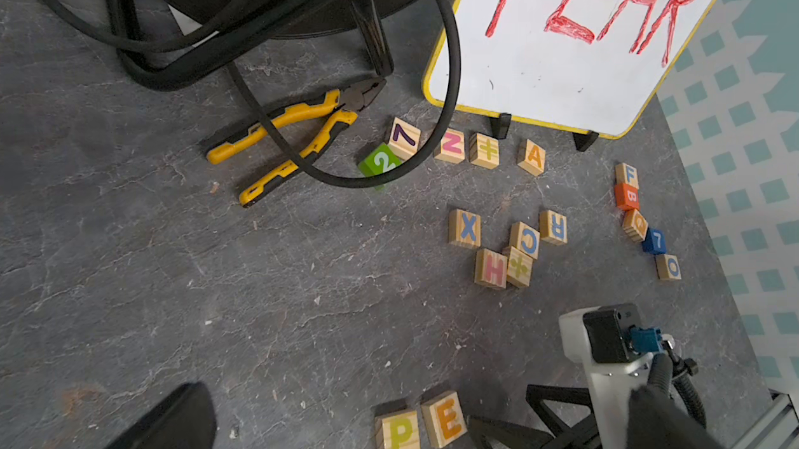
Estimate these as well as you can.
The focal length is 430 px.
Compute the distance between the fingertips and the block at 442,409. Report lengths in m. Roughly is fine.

Looks like 0.28 metres.

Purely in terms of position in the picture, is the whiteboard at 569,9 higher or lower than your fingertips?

The whiteboard at 569,9 is higher in the picture.

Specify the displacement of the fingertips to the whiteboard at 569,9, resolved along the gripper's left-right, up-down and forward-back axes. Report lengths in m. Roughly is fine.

Go 0.15 metres to the right, 0.03 metres up and 0.39 metres forward.

